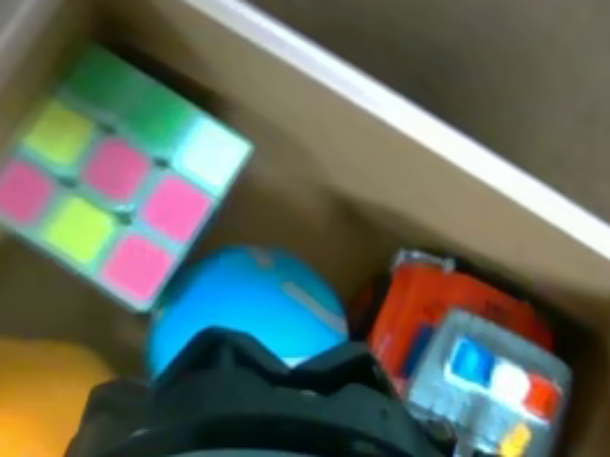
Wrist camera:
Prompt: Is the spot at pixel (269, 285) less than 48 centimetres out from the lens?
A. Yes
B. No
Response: A. Yes

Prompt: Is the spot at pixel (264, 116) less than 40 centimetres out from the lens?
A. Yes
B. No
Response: A. Yes

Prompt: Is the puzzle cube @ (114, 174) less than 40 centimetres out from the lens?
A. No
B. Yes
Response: B. Yes

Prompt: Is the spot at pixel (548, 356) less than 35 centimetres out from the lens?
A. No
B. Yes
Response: B. Yes

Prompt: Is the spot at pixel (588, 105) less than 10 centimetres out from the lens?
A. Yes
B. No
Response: B. No

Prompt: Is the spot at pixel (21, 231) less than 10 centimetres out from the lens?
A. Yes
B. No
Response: B. No

